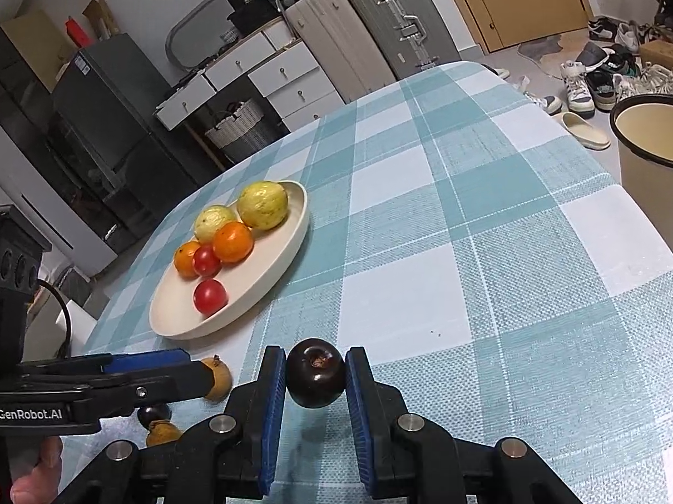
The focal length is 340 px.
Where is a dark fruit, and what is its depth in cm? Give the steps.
Pixel: (314, 366)
Edges: (315, 338), (315, 407)
Apparent size = 407 - 338 = 69 px
Real size ≈ 2.5 cm
Distance = focal length * real size / apparent size = 340 * 2.5 / 69 = 12.3 cm
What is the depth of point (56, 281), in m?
1.42
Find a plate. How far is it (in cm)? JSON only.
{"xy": [175, 318], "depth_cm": 31.8}
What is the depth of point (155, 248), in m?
0.58
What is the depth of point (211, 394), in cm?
21.0
